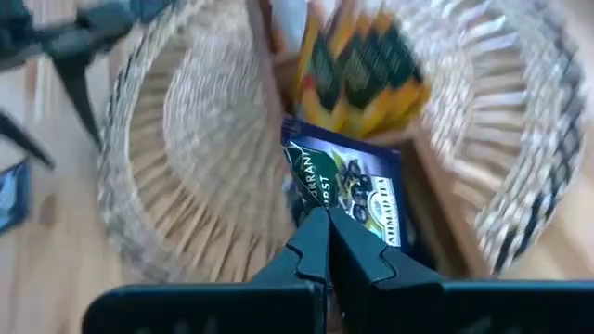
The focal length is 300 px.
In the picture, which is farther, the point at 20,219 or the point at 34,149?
the point at 20,219

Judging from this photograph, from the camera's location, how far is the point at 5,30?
0.211 metres

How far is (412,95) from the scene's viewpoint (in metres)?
0.156

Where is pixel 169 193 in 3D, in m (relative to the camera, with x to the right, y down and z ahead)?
(-0.104, 0.020, 0.234)

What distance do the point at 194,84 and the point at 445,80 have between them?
20.9cm

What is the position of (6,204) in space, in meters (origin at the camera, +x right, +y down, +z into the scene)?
(-0.263, 0.032, 0.265)

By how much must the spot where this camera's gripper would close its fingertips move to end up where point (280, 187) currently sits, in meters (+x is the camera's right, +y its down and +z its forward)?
(-0.026, -0.005, 0.108)

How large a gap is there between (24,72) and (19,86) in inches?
0.78

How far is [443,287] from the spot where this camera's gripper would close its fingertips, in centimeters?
7.4

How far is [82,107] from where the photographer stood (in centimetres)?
24.5

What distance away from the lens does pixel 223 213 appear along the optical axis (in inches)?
8.59

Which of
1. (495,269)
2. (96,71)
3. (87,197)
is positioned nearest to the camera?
(495,269)

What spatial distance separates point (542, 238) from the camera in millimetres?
172

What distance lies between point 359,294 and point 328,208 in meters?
0.043

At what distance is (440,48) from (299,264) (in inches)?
8.99

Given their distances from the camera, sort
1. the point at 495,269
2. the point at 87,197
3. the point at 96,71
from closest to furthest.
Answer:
the point at 495,269
the point at 87,197
the point at 96,71

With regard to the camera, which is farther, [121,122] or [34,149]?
[121,122]

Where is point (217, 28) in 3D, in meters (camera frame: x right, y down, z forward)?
(-0.083, -0.137, 0.292)

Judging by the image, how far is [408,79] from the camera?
0.517 ft

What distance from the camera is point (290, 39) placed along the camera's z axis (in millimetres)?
202

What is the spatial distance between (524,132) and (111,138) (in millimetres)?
323

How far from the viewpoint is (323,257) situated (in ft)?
0.224

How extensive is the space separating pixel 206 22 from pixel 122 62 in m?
0.097

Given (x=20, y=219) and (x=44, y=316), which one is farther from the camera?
(x=20, y=219)

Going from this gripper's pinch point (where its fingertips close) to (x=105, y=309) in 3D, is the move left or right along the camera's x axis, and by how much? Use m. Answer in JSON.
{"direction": "left", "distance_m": 0.034}

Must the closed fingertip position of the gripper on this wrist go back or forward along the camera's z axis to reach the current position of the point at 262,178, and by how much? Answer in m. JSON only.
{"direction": "forward", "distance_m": 0.113}

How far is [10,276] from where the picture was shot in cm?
24.0
